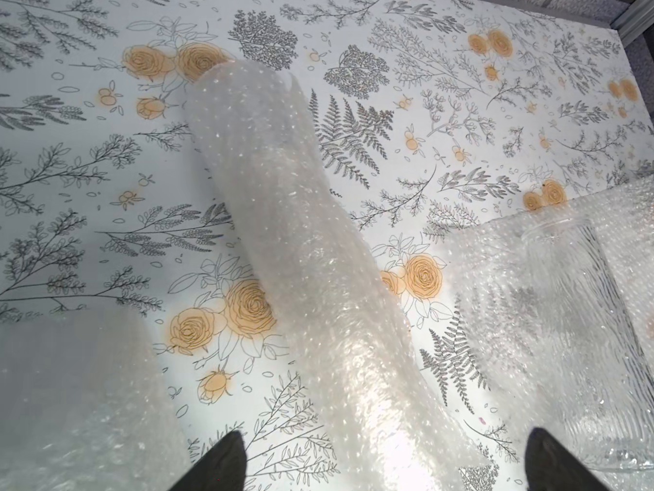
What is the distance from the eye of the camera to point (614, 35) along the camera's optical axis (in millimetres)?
490

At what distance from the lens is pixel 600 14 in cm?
50.6

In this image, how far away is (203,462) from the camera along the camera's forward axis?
0.08 meters

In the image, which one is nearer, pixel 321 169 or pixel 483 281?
pixel 321 169

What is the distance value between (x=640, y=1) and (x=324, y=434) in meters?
0.79

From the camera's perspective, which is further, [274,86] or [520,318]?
[520,318]

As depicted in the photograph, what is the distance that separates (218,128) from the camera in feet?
0.73

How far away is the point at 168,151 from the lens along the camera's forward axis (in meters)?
0.27

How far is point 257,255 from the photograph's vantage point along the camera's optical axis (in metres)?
0.22

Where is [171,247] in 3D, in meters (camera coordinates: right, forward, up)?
(-0.107, 0.253, -0.002)

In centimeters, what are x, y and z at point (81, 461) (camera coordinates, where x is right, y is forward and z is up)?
(-10.2, 15.4, -8.6)

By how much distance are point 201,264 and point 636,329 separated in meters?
0.47

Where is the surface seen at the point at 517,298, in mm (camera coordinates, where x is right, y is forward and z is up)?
(195, 305, -51)

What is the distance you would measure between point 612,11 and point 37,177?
0.80 m

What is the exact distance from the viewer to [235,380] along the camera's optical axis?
237mm

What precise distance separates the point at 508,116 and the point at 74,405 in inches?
17.65

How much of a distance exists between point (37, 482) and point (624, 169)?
2.040ft

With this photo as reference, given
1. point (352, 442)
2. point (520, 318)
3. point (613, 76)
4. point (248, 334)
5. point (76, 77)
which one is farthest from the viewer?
point (613, 76)

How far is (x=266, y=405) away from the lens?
0.774 ft

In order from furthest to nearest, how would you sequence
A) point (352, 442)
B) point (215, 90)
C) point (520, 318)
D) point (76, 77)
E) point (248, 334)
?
1. point (520, 318)
2. point (76, 77)
3. point (248, 334)
4. point (215, 90)
5. point (352, 442)

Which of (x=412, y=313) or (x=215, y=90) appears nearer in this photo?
(x=215, y=90)

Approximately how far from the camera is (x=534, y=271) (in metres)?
0.32

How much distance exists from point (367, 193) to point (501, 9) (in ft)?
1.16
